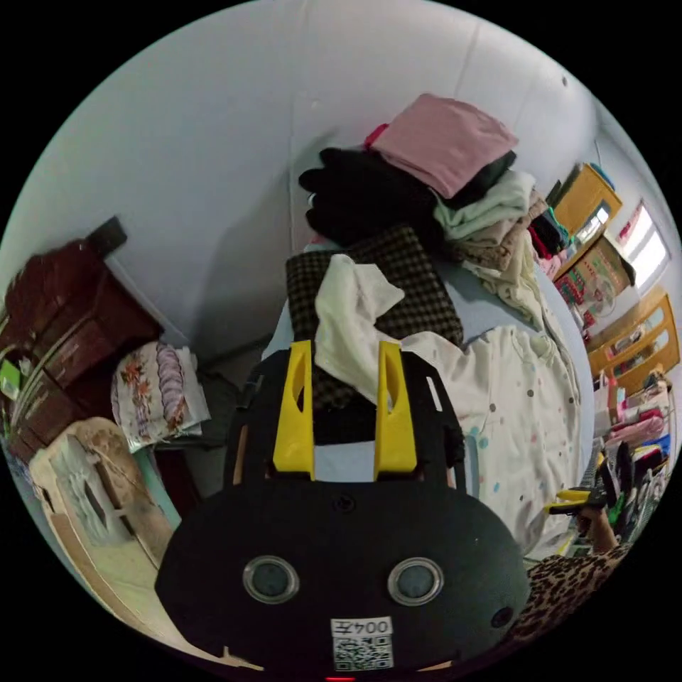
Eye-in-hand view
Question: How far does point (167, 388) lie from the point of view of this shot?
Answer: Estimated at 0.498 m.

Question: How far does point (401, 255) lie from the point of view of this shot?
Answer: Estimated at 0.351 m.

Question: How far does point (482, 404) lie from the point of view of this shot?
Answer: Estimated at 0.356 m.

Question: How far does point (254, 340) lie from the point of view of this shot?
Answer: Estimated at 1.235 m.

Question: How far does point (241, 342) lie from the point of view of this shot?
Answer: Estimated at 1.182 m.

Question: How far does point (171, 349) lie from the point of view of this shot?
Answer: Estimated at 0.568 m.

